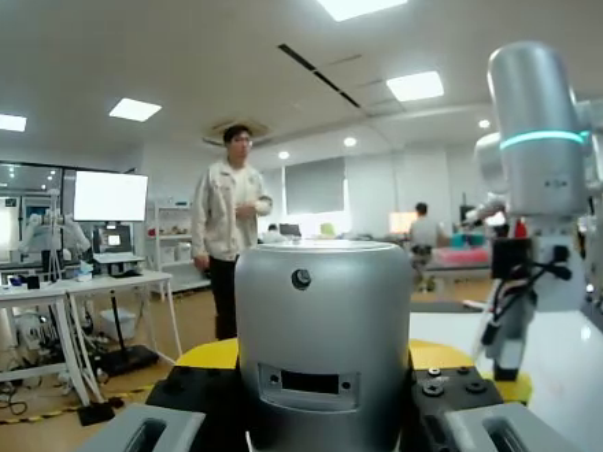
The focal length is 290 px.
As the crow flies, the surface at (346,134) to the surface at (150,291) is 4.16 m.
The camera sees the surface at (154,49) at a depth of 2.04 m.
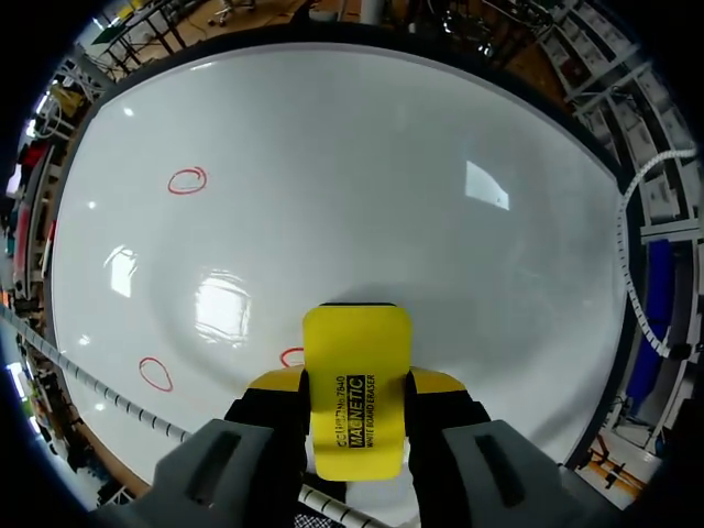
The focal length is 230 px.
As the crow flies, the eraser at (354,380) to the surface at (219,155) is 0.16 m.
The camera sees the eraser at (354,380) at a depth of 0.09 m.
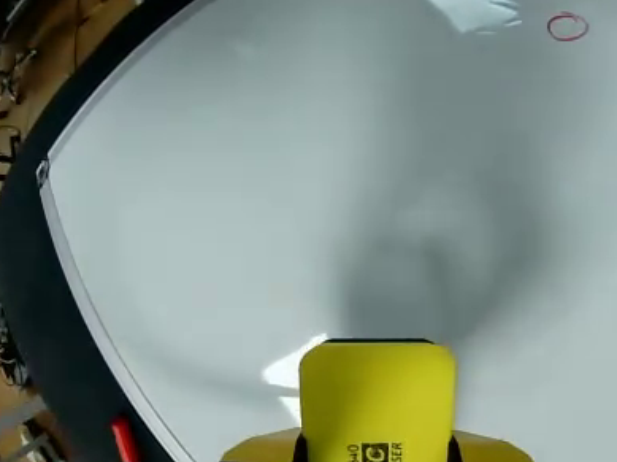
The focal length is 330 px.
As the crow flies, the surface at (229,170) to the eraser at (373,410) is 0.14 m.
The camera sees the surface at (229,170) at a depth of 0.18 m.
